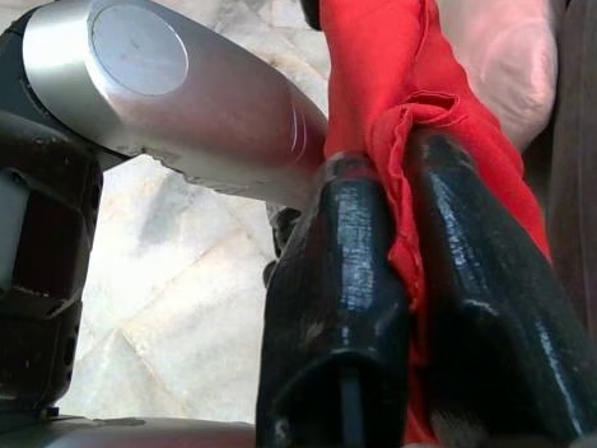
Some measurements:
The distance from the camera to the surface at (209, 110) is 287 millimeters.
The camera sees the surface at (130, 383) at a depth of 999 millimeters.
Seen from the camera, the surface at (237, 7) lies at a depth of 1266 millimeters.
